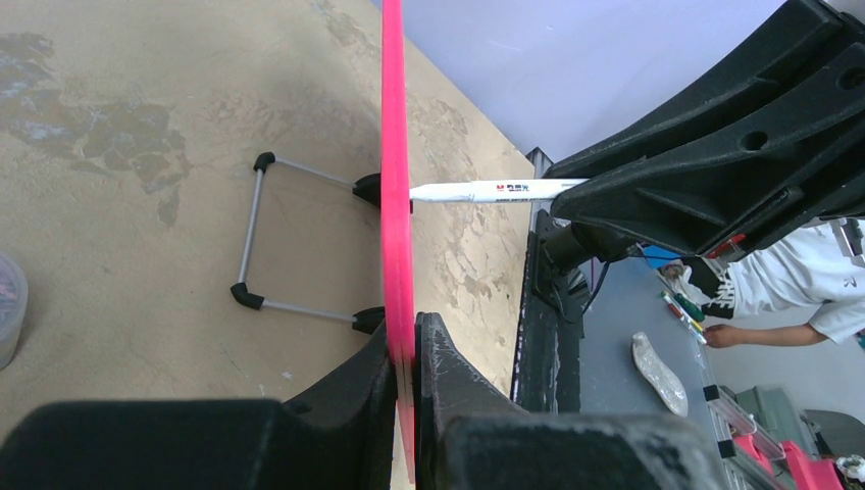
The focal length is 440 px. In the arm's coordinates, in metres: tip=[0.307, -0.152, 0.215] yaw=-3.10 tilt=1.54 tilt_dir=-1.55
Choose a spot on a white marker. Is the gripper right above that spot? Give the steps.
White marker: at (529, 189)
Where the gripper would land: (221, 454)
Offset right in the image ≈ 0.039 m
Offset up in the image ≈ 0.069 m
Image right, in the arm's axes = (cos(yaw), sin(yaw)) = (cos(-3.10), sin(-3.10)) = (-0.999, -0.042)
Image up, in the arm's axes = (-sin(yaw), cos(yaw)) = (0.042, -0.999)
Move = offset right * image right + offset up * image up = 0.039 * (-0.999, -0.042) + 0.069 * (0.042, -0.999) = (-0.036, -0.071) m
Target = tip + move = (0.307, -0.152) + (-0.036, -0.071) = (0.271, -0.223) m
Distance to move = sqrt((-0.036)^2 + (-0.071)^2) = 0.080 m
Lined up (within 0.02 m)? 0.080 >= 0.02, so no
